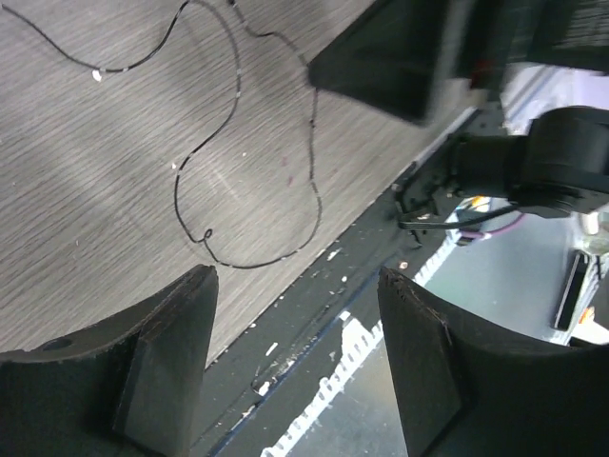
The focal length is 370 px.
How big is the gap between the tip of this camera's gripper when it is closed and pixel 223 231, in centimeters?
12.2

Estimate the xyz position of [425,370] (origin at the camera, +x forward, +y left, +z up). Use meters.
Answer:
(0.095, -0.031, -0.036)

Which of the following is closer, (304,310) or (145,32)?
(145,32)

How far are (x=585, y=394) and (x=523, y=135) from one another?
357 mm

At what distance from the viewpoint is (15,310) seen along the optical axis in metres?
0.194

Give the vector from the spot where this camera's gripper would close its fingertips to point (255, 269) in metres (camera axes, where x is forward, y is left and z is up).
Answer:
(0.129, 0.034, -0.011)

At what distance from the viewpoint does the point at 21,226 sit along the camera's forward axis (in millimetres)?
190

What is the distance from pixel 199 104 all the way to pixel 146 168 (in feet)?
0.173

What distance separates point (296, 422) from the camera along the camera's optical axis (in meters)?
0.327

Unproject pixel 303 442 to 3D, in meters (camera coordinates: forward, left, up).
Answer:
(0.337, 0.002, -0.192)

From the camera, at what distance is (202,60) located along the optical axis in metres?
0.230

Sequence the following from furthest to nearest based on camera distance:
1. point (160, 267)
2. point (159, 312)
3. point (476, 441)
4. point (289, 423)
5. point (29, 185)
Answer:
point (289, 423)
point (160, 267)
point (29, 185)
point (159, 312)
point (476, 441)

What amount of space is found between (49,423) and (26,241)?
17.5 centimetres

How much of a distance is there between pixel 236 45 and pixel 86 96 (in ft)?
0.321

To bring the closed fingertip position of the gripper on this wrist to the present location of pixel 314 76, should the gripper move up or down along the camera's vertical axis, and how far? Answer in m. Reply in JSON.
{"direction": "up", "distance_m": 0.101}

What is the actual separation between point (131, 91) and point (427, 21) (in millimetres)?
160

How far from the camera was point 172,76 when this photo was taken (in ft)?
0.727

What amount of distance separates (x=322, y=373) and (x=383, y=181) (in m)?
0.184

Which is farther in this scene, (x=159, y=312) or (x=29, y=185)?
(x=29, y=185)

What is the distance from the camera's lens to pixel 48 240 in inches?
7.77

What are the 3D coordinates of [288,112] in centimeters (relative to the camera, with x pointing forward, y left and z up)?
(27.3, 1.2, 8.6)

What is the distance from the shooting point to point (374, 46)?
0.575ft

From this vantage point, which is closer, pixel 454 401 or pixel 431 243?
pixel 454 401

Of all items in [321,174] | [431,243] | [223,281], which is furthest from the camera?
[431,243]

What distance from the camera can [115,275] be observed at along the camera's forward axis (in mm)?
221

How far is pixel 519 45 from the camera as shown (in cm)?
15.1

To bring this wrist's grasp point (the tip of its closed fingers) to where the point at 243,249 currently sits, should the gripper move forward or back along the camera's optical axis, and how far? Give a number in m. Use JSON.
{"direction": "forward", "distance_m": 0.120}
